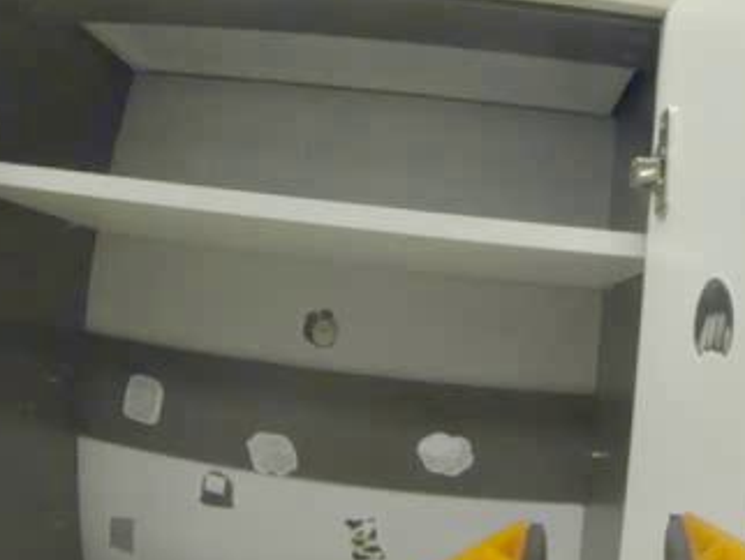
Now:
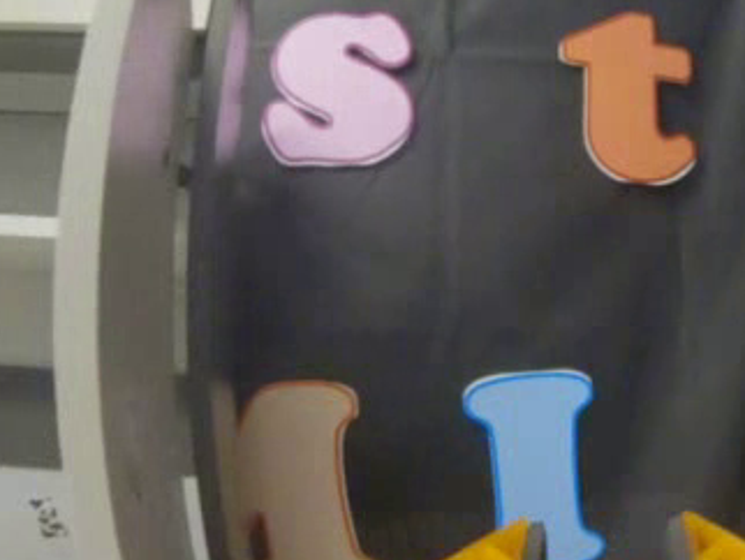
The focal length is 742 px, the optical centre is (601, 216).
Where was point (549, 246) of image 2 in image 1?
out of view
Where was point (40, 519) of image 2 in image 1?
[354, 540]
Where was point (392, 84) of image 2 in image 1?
out of view
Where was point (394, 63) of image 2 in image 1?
out of view
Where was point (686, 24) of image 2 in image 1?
out of view
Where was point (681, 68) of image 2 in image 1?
out of view
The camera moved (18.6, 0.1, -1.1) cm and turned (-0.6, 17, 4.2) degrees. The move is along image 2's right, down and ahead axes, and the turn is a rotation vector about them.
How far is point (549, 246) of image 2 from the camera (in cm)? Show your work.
In image 1: out of view, so can't triangulate
Estimated depth: about 83.1 cm
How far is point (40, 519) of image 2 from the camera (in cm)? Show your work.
In image 1: (354, 540)
Lens distortion: too large to triangulate
Estimated depth: about 51.3 cm
